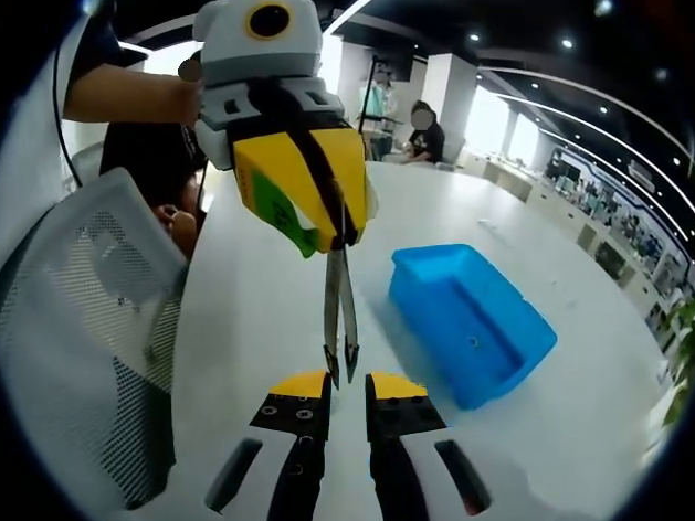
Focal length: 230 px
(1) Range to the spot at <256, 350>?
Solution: about 179 mm
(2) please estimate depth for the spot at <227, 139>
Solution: about 76 mm
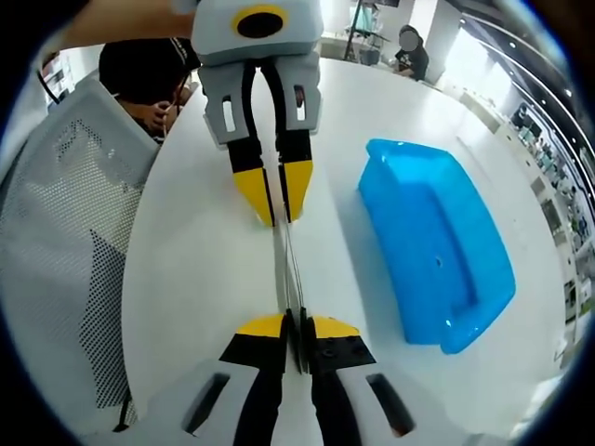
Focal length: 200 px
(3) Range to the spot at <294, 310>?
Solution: about 127 mm
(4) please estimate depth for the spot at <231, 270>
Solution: about 136 mm
